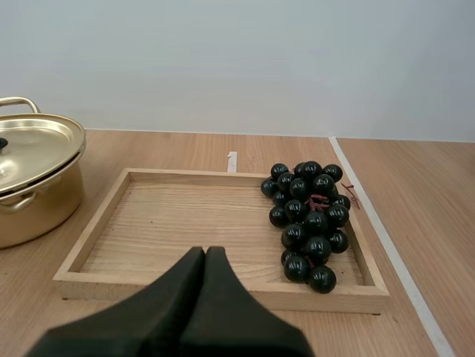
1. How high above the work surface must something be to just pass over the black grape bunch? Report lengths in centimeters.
Its top is 6.4 centimetres up.
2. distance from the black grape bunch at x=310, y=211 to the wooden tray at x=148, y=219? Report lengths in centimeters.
It's about 16.5 centimetres.
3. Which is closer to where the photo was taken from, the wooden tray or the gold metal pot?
I'd say the gold metal pot.
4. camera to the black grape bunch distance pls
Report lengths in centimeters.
I'd estimate 27.8 centimetres.
